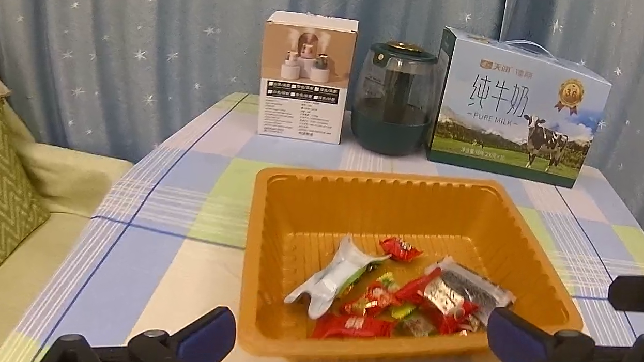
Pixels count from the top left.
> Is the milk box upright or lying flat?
Upright
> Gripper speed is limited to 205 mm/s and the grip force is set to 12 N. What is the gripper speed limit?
205 mm/s
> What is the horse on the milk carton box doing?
The animal on the milk box is a black-and-white cow, not a horse, and it is standing on grass.
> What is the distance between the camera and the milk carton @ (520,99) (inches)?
Depth: 21.1in.
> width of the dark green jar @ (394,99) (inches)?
4.6in or so.
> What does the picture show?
An orange tray of wrapped snacks sits on a checked tablecloth, with two boxes and a dark green jug-like container behind it.
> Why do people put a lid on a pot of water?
A lid traps heat and steam, so the water boils faster.
